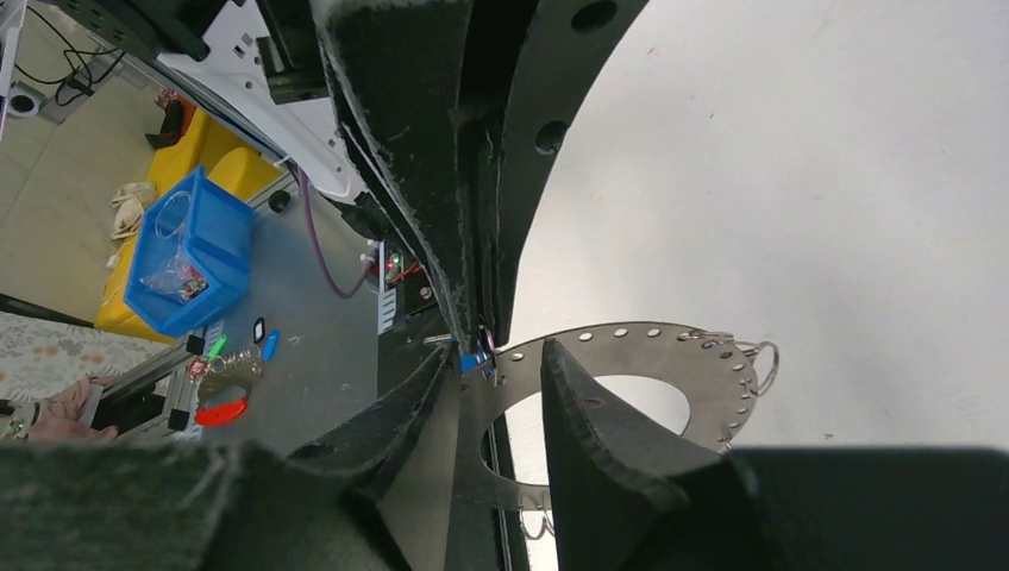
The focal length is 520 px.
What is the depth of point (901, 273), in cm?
34.9
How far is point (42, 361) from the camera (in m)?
2.03
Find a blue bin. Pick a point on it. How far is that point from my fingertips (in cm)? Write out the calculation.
Where the fingertips would meet: at (500, 351), depth ≈ 14.9 cm
Blue bin: at (198, 219), depth ≈ 78.9 cm
Ahead = object depth - fingertip depth = 78.9 - 14.9 = 64.0 cm
Right of the fingertips ≈ -47.4 cm
Down from the fingertips ≈ -12.7 cm
Total distance = sqrt(ahead^2 + right^2 + down^2) = sqrt(64.0^2 + (-47.4)^2 + (-12.7)^2) = 80.6 cm
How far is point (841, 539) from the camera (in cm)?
3.0
